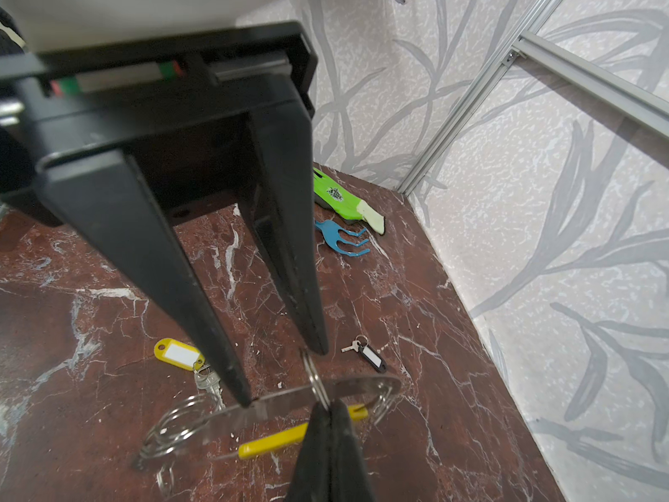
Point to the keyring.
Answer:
(282, 402)

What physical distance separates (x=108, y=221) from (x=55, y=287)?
0.295 meters

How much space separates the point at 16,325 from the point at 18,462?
105 mm

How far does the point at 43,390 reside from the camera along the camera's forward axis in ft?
0.716

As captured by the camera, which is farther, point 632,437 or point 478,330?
point 478,330

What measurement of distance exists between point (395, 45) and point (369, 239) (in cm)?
38.8

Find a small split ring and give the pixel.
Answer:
(316, 382)

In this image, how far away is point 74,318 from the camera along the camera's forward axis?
0.258m

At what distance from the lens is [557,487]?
1.372 ft

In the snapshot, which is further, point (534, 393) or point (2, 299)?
point (534, 393)

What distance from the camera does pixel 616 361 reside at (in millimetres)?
425

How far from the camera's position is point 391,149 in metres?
0.774

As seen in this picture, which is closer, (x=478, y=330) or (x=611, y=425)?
(x=611, y=425)

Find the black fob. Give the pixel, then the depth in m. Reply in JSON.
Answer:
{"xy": [368, 356], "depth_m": 0.393}

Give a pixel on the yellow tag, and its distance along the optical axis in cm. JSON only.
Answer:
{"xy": [177, 354], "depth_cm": 28.0}

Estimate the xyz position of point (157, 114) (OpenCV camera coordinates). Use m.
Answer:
(-0.048, -0.035, 0.075)

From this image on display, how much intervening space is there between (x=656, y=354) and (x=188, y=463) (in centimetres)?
58.2

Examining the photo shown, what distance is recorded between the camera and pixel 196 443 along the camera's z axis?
9.63 inches

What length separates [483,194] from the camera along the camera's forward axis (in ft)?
2.138

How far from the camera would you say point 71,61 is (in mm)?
71

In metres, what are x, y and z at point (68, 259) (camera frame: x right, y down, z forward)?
(-0.279, 0.008, 0.286)
